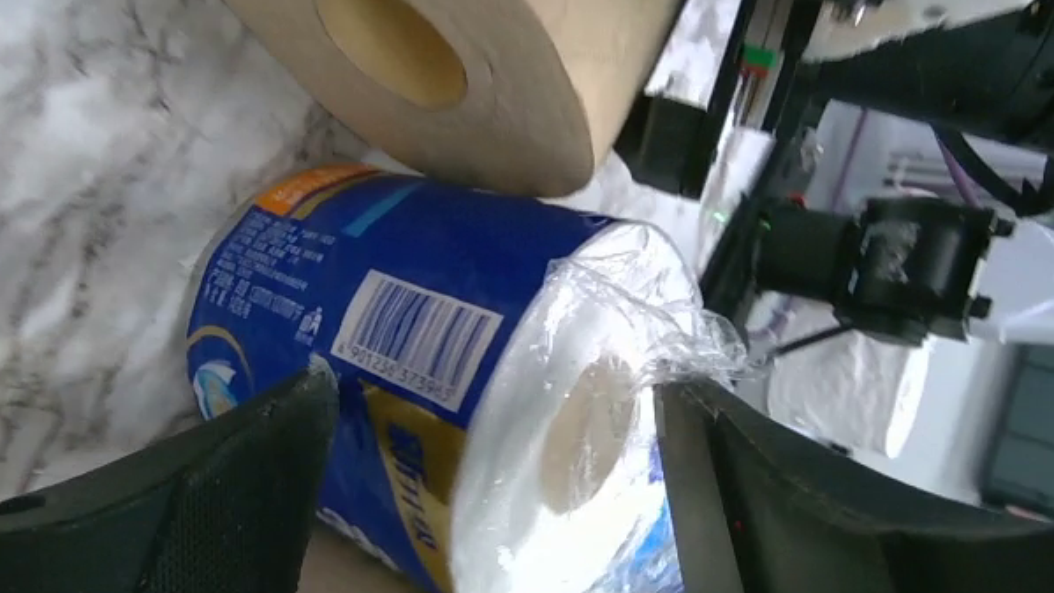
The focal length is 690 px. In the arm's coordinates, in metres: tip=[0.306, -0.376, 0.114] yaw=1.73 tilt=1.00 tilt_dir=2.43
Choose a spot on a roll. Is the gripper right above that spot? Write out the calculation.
Roll: pixel (493, 467)
Spot straight below the gripper: (495, 376)
Gap right in the picture ≈ -0.016 m
Gap up in the picture ≈ -0.010 m
Picture right, in the arm's axes = (cos(yaw), sin(yaw)) = (cos(1.73), sin(1.73)) = (-0.159, 0.987)
Picture up, in the arm's axes = (-sin(yaw), cos(yaw)) = (-0.987, -0.159)
Move = gap right * picture right + gap up * picture up = -0.016 * (-0.159, 0.987) + (-0.010) * (-0.987, -0.159) = (0.012, -0.014) m
Goal = tip + move = (0.306, -0.376) + (0.012, -0.014) = (0.318, -0.390) m
Distance to move = sqrt(0.012^2 + (-0.014)^2) = 0.018 m
Lined up (within 0.02 m)? 0.018 < 0.02, so yes
